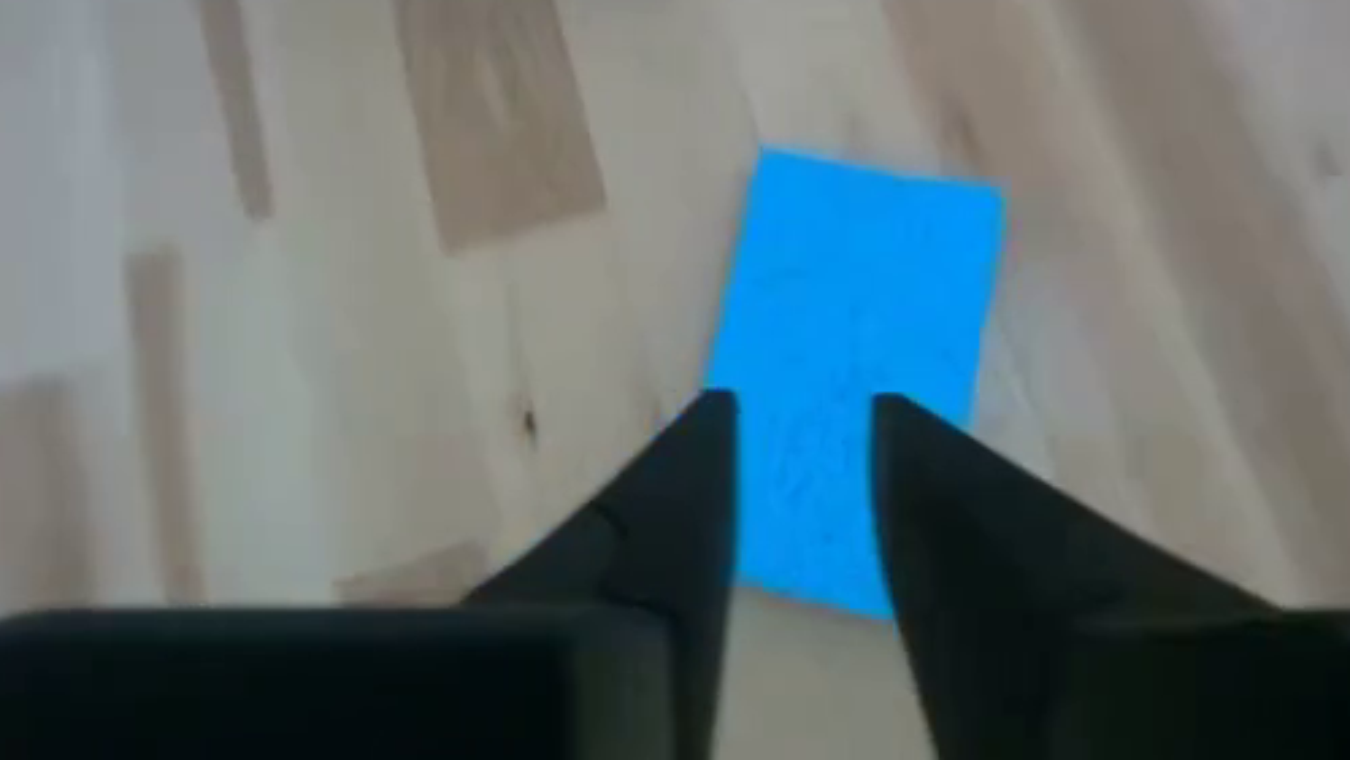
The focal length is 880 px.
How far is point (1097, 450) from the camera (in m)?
0.21
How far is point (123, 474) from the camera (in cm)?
23.1
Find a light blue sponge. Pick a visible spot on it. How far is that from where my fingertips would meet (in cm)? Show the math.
Where the fingertips would meet: pixel (803, 431), depth ≈ 10.9 cm
Light blue sponge: pixel (861, 288), depth ≈ 21.6 cm
Ahead = object depth - fingertip depth = 21.6 - 10.9 = 10.7 cm
Right of the fingertips ≈ 2.5 cm
Down from the fingertips ≈ -1.7 cm
Total distance = √(ahead² + right² + down²) = √(10.7² + 2.5² + (-1.7)²) = 11.1 cm
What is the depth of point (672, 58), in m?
0.25
